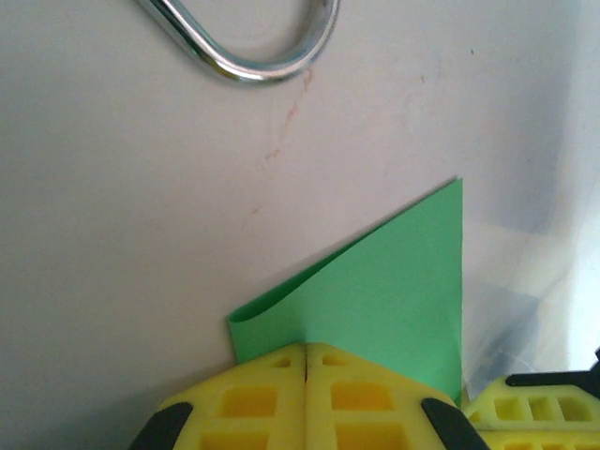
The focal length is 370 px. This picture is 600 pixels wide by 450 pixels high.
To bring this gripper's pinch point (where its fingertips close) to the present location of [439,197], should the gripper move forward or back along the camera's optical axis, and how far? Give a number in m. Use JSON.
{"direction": "forward", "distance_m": 0.028}

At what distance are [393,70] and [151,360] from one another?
87 mm

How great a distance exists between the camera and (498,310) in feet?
0.598

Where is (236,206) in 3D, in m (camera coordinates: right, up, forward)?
(-0.013, 0.003, 0.073)

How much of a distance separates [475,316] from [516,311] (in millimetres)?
54

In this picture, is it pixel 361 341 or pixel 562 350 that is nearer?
pixel 361 341

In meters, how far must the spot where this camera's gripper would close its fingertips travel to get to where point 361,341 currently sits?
0.023

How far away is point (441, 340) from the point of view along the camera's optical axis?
0.145 m

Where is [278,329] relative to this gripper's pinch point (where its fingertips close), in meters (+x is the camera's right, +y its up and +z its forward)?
(-0.007, 0.010, -0.007)

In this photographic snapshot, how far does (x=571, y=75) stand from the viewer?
0.597ft

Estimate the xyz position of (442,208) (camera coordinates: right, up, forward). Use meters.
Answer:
(0.048, 0.005, 0.124)

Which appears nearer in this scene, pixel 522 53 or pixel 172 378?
pixel 172 378

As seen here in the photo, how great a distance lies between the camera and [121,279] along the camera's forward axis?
0.061 metres

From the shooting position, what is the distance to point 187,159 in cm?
6.4

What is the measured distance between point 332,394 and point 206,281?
0.032 metres

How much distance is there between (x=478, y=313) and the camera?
165 mm

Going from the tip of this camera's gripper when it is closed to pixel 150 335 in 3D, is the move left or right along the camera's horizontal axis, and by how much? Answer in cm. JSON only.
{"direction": "left", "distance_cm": 2.9}

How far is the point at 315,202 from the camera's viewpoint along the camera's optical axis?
8.6 centimetres

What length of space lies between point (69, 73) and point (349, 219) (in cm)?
6.6

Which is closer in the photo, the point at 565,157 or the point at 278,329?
the point at 278,329

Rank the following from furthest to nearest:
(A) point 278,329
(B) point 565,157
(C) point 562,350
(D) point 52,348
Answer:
(C) point 562,350 → (B) point 565,157 → (A) point 278,329 → (D) point 52,348

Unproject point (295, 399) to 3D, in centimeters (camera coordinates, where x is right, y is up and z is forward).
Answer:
(-0.1, -3.1, 6.6)

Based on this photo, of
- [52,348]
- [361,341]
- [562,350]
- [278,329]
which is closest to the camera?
[52,348]

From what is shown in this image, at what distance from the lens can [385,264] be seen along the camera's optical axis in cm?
10.9

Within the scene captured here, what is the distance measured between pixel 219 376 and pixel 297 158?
4.8 cm

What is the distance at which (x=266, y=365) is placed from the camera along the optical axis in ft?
0.257

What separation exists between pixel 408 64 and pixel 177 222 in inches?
2.91
